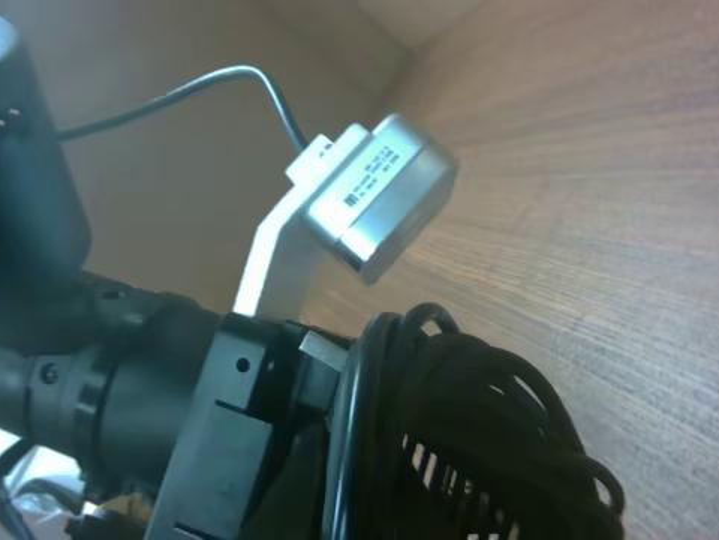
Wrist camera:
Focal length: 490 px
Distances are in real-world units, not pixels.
distance from point (x=265, y=192) to point (x=496, y=330) is roughly 0.66 m
In the depth comparison of point (x=36, y=32) and point (x=205, y=462), the closer one is point (x=205, y=462).
Seen from the camera, point (x=265, y=192) lies at a depth of 0.91 m.
Comparing point (x=496, y=330) with point (x=246, y=35), the nearer to the camera is point (x=496, y=330).
